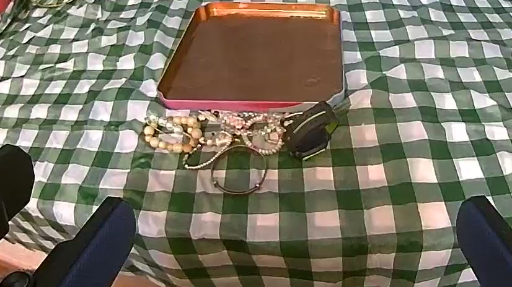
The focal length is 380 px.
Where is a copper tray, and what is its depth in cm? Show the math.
Position in the image: (243, 57)
Opposite edges: (171, 55), (341, 58)
Size in the image = sqrt((341 - 171)^2 + (58 - 55)^2) = 170 px
True size: about 25.7 cm
Distance = focal length * true size / size in the image = 380 * 25.7 / 170 = 57.4 cm
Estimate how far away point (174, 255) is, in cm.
36.9
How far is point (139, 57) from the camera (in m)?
0.564
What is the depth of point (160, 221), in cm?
36.3
